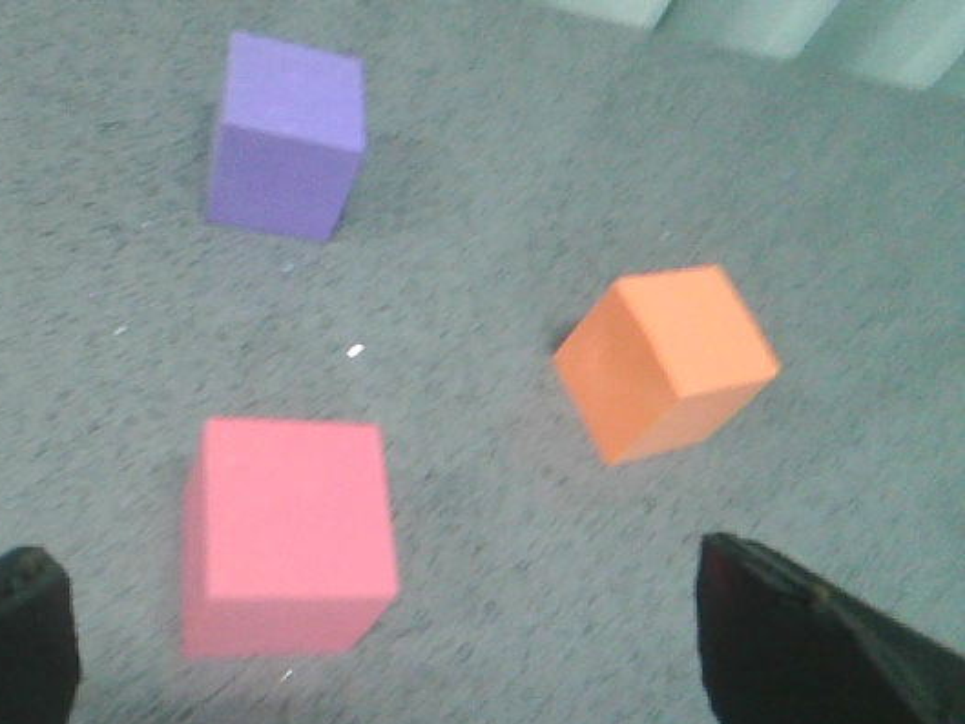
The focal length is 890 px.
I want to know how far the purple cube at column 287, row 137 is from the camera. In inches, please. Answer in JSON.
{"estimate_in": 14.8}
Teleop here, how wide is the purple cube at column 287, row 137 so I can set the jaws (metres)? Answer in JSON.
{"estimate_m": 0.061}
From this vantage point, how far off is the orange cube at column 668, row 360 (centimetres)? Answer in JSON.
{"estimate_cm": 36.9}
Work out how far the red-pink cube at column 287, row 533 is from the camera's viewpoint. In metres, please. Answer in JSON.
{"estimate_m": 0.278}
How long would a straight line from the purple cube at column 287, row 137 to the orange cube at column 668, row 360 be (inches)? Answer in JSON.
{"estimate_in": 7.2}
